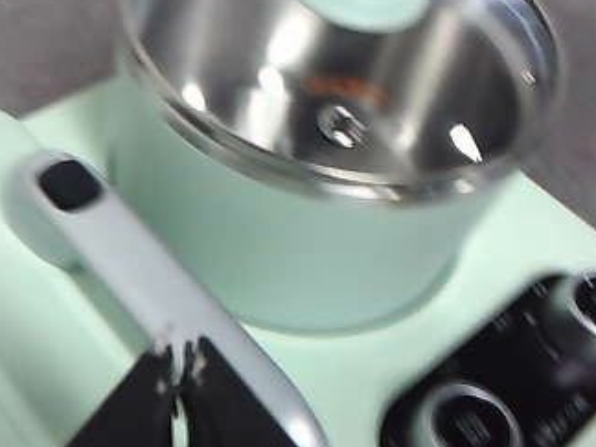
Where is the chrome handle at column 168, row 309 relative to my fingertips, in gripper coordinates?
left 0.2 inches; down 2.0 inches; forward 4.1 inches
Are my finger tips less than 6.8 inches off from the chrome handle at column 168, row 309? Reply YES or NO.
YES
